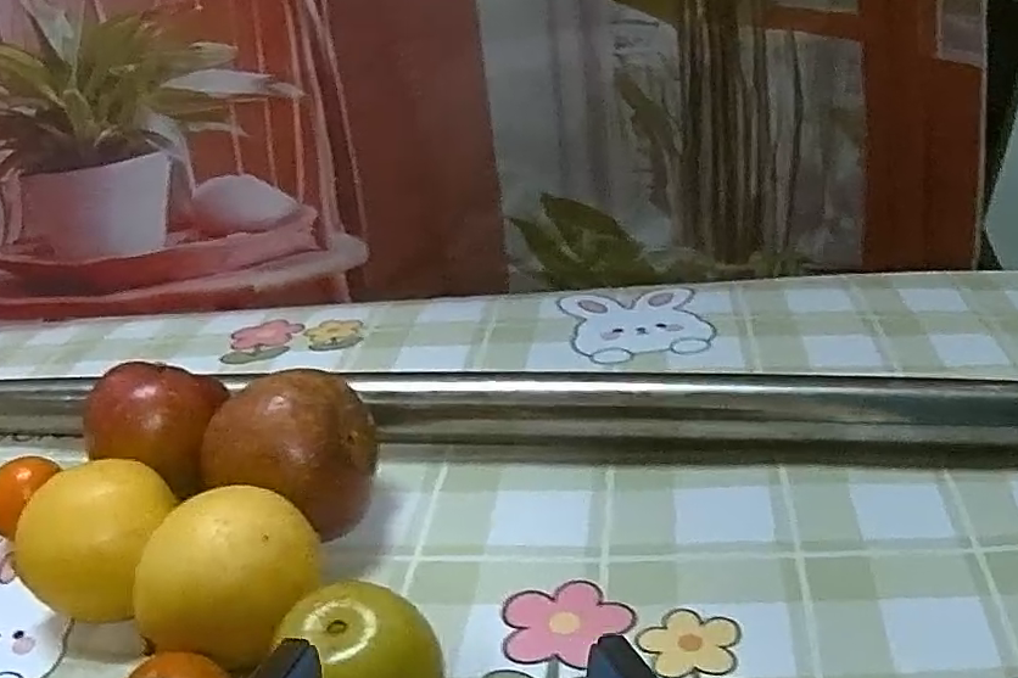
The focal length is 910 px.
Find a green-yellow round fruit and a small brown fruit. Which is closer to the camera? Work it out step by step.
Green-yellow round fruit: at (384, 672), depth ≈ 22.8 cm
Small brown fruit: at (296, 436), depth ≈ 29.9 cm
Comparison: 22.8 < 29.9
Answer: green-yellow round fruit
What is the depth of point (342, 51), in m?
0.628
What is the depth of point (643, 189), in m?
0.663
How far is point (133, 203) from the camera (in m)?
0.704
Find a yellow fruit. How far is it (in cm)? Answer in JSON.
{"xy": [85, 525], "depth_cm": 28.4}
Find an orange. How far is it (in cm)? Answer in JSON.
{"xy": [180, 661], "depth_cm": 24.5}
